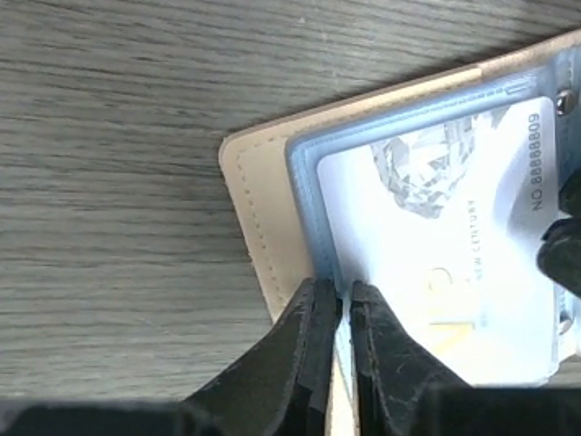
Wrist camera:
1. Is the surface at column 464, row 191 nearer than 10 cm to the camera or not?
no
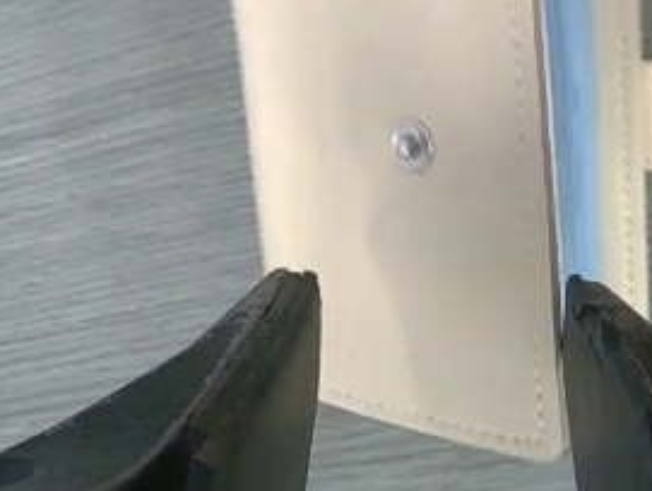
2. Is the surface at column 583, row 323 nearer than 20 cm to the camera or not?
yes
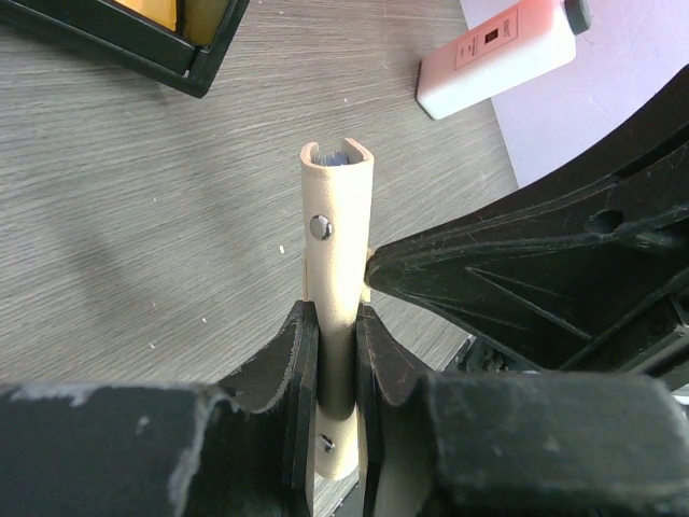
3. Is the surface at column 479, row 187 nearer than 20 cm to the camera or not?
no
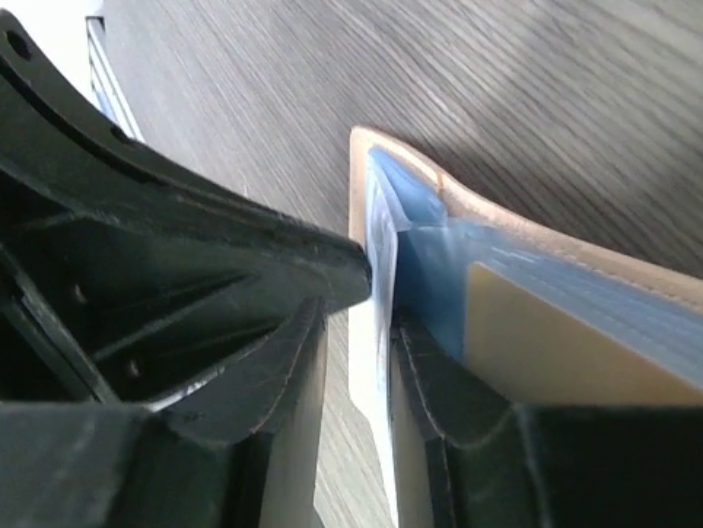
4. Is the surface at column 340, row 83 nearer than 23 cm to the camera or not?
yes
